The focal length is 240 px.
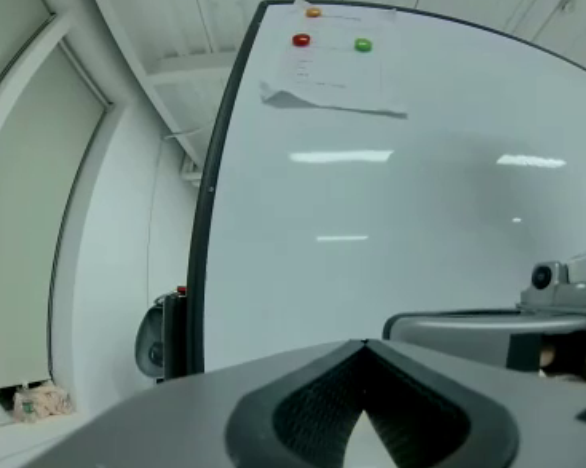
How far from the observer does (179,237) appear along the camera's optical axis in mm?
2504

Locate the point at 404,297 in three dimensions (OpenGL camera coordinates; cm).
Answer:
(10.8, -6.6, -21.8)

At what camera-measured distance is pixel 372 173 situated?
25.7cm

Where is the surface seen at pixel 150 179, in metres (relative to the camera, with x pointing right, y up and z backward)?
(-1.239, 0.447, -2.035)

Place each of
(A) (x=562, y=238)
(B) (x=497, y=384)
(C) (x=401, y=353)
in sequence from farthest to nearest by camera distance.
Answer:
(A) (x=562, y=238) → (C) (x=401, y=353) → (B) (x=497, y=384)

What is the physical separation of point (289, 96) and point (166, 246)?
2359 mm

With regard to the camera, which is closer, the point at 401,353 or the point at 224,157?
the point at 401,353

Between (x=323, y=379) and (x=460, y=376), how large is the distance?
0.047 m

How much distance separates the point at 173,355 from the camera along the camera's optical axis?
0.704 ft

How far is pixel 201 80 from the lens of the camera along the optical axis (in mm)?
1552

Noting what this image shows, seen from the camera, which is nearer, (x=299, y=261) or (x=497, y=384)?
(x=497, y=384)

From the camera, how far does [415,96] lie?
281 millimetres

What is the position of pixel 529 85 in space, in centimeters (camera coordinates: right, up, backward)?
(42.4, 29.1, -26.4)

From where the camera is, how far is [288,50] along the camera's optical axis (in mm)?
333

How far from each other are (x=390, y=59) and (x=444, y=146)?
180 millimetres

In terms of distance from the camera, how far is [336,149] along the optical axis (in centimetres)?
27.1

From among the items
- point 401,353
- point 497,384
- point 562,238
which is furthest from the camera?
point 562,238

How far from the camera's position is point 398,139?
10.43 inches

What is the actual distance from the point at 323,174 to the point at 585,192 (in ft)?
1.379

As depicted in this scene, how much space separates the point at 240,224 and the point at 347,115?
18.7 cm

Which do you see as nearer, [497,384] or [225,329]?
[497,384]

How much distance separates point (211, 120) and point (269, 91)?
205.0 cm

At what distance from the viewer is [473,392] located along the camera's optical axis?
51mm
